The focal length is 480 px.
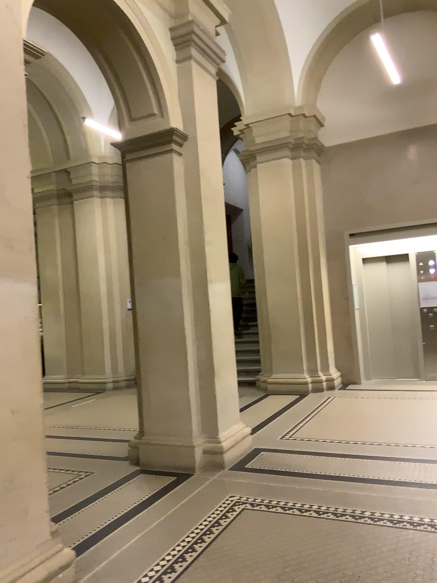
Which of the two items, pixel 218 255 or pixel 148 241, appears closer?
pixel 148 241

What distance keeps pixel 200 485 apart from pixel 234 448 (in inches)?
33.6

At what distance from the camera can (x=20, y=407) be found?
2531mm

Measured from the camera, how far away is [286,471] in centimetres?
421

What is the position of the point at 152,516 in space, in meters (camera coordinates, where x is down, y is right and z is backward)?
(1.68, -0.47, -3.49)

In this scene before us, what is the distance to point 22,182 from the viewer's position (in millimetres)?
2703

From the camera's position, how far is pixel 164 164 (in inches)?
185

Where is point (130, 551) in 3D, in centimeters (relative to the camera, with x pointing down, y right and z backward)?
(167, -55, -303)

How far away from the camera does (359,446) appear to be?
4.63 m

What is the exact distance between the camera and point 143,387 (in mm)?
4684

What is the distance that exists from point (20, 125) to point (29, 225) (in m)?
0.58

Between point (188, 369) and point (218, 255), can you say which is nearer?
point (188, 369)

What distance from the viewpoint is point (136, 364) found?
4.68 meters

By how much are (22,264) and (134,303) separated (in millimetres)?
2035

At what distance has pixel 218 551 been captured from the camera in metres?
2.94

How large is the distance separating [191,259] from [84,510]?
2.36 meters

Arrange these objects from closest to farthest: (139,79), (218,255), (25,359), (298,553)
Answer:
(25,359), (298,553), (139,79), (218,255)

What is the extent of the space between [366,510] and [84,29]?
4.57 metres

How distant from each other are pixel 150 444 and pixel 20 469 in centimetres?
223

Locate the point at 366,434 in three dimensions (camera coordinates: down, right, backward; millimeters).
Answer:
(1527, 1519, -4926)

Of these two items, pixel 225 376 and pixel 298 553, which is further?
pixel 225 376

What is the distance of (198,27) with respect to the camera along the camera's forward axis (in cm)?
480

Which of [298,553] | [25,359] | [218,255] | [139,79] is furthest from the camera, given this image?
[218,255]
